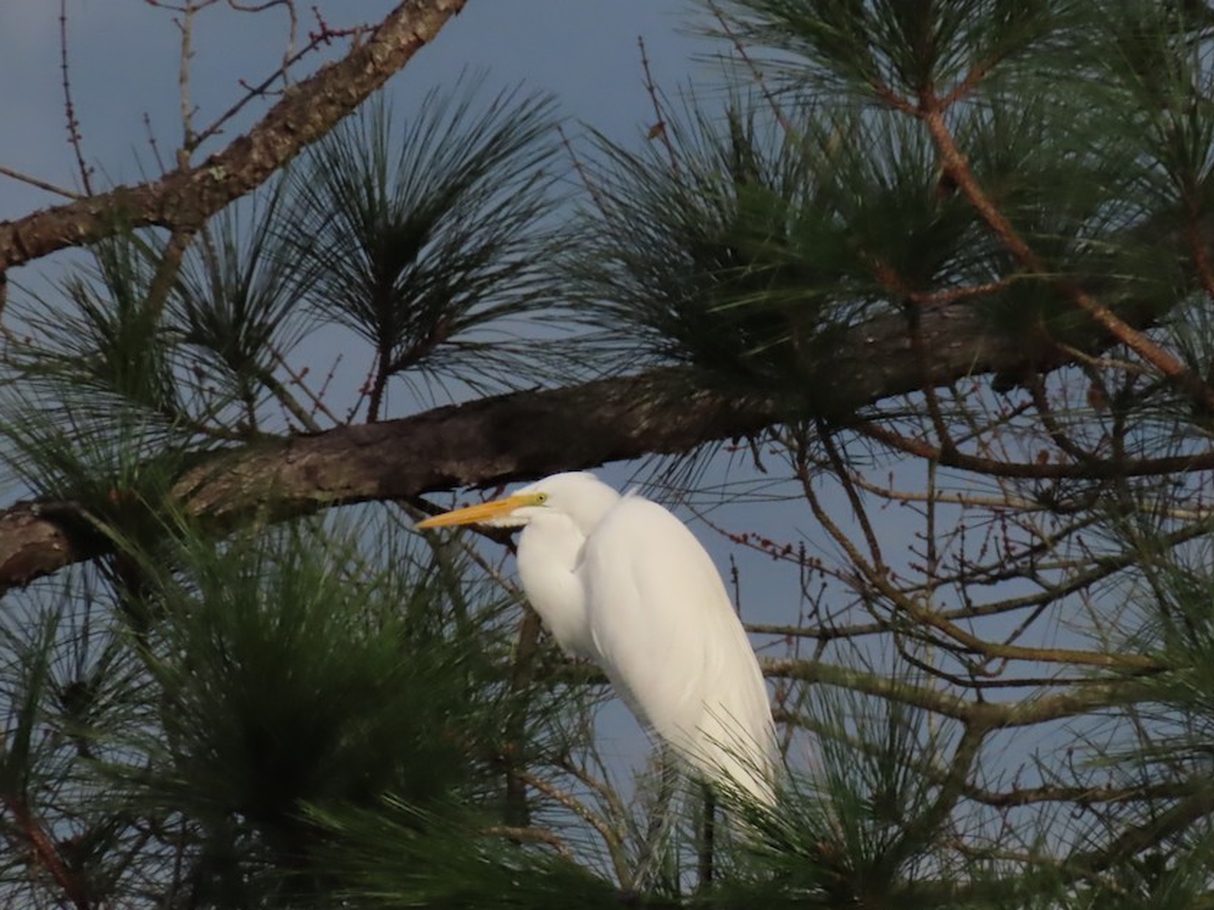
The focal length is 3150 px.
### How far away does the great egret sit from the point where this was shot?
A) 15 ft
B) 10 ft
B

